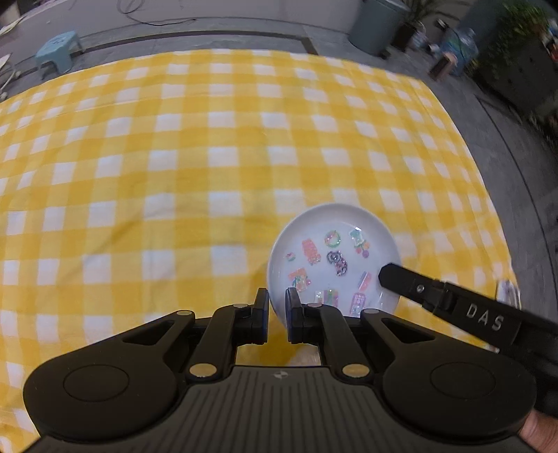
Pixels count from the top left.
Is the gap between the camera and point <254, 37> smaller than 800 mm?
no

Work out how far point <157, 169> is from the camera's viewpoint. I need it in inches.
9.4

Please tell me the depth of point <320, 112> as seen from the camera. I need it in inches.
12.5

